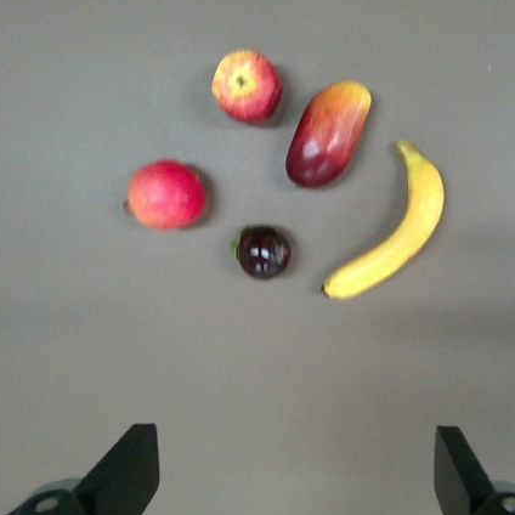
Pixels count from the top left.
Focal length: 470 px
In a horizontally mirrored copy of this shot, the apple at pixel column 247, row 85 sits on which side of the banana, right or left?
right
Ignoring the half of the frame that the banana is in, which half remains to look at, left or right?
left
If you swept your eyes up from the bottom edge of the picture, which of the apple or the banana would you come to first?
the banana
